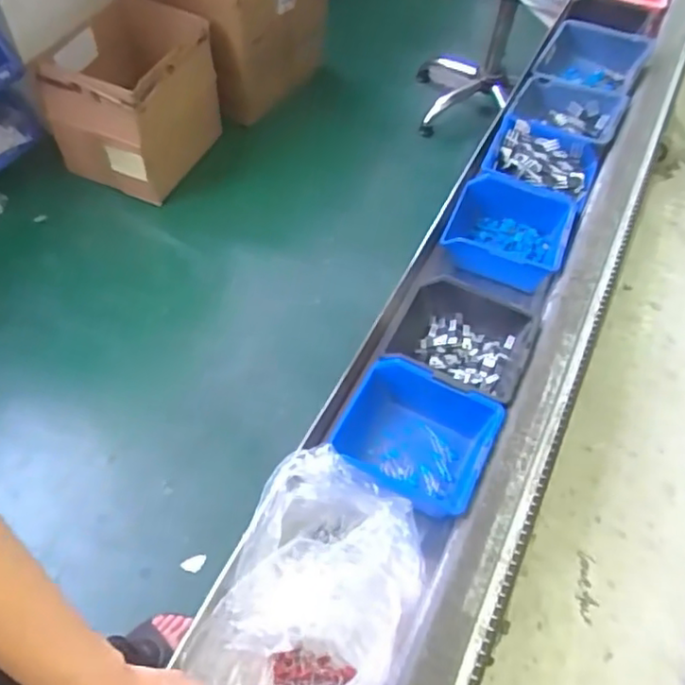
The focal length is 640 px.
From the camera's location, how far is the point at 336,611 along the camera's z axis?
53.7 cm

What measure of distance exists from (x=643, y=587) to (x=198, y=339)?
1.143 meters

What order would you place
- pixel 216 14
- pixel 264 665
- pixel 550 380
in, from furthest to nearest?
pixel 216 14 → pixel 550 380 → pixel 264 665

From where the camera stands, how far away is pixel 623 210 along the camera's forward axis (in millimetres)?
731

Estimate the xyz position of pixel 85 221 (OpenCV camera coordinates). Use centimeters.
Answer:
(-67.8, -31.9, 169.9)

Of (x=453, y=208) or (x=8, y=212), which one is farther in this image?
(x=8, y=212)

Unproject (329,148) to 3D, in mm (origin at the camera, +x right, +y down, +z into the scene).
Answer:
(-38, -561, 1858)

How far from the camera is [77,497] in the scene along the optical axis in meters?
1.360

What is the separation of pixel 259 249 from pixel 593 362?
1.073 metres

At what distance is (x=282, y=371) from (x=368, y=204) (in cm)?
55.6

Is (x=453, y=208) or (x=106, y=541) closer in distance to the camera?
(x=453, y=208)

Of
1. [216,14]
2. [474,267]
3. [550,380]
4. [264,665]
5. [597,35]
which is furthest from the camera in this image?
[216,14]

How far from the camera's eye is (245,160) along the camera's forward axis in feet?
5.998

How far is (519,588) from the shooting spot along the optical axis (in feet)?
1.999

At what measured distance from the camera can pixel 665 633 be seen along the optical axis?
600 millimetres

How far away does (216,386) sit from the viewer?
1.474 m

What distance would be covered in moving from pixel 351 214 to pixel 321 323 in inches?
14.67

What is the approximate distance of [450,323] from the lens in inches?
27.46

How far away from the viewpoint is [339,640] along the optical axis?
536 mm

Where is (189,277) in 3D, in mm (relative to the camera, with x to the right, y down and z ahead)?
(-383, -164, 1613)

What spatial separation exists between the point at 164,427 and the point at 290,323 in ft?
1.220

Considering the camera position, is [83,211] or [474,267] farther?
[83,211]

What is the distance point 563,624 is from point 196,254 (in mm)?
1285
